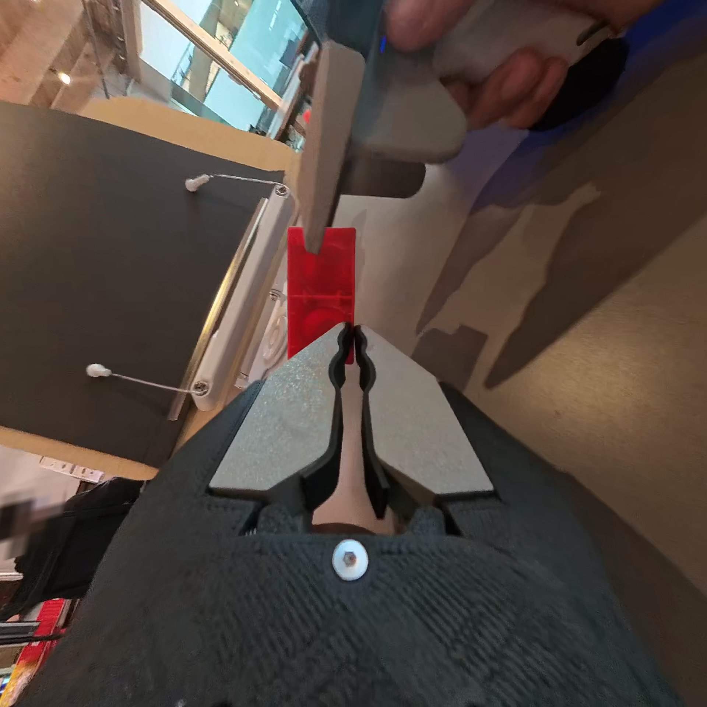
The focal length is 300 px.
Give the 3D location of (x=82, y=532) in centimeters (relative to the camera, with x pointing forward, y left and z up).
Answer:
(149.6, 136.8, -90.1)

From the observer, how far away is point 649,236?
0.111 meters

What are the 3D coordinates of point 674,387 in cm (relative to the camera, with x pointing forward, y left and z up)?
(9.2, -9.9, -1.1)

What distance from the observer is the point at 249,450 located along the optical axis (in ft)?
0.239

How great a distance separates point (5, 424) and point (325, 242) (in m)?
0.279

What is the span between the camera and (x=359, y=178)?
166 millimetres

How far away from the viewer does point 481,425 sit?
0.262 feet

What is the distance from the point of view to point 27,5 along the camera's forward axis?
11.195 ft

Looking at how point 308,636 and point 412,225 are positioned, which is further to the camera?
point 412,225

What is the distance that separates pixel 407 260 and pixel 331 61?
0.149m

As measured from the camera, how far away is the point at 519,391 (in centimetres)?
12.9

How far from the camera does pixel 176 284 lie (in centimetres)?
25.8

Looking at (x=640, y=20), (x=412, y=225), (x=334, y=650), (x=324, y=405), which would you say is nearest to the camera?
(x=334, y=650)

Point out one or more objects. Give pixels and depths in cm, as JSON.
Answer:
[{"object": "red block", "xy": [321, 291], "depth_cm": 13.8}]

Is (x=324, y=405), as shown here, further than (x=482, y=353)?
No

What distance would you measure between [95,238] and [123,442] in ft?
0.600

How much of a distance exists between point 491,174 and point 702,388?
6.48 inches

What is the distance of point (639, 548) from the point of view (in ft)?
0.281
